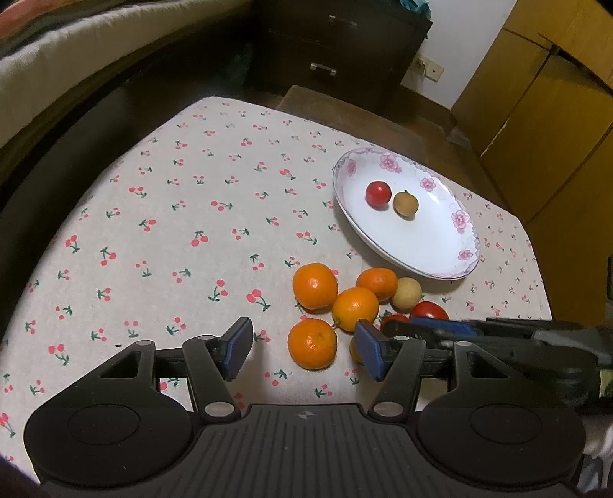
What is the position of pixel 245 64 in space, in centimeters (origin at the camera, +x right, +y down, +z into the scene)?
(-20.2, -65.1, 78.9)

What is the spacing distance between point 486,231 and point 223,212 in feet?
1.220

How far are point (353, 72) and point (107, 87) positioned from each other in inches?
34.81

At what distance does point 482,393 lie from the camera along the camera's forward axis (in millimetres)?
59

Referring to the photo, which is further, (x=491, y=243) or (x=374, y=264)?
(x=491, y=243)

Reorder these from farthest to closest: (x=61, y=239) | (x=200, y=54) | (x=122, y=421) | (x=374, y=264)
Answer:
(x=200, y=54) > (x=374, y=264) > (x=61, y=239) > (x=122, y=421)

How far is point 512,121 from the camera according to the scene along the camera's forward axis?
811 millimetres

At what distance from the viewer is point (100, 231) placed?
192mm

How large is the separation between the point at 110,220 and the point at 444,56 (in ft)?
5.005

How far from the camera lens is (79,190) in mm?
216

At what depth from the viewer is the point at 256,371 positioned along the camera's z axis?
7.19 inches

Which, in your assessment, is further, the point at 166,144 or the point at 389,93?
the point at 389,93

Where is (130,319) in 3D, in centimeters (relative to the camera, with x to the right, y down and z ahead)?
(-12.1, 4.2, 16.9)

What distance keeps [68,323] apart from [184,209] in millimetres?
138

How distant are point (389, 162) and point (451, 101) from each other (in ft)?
4.327

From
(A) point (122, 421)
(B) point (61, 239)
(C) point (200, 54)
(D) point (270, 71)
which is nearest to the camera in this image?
(A) point (122, 421)

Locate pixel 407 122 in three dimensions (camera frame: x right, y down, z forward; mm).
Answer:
(489, -656, 1204)

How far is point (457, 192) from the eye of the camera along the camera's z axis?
0.393m

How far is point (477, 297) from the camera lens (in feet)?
0.950

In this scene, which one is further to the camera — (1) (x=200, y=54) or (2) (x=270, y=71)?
(2) (x=270, y=71)

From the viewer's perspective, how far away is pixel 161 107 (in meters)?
0.373

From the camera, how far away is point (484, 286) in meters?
0.304

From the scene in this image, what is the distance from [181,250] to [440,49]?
1.488 m
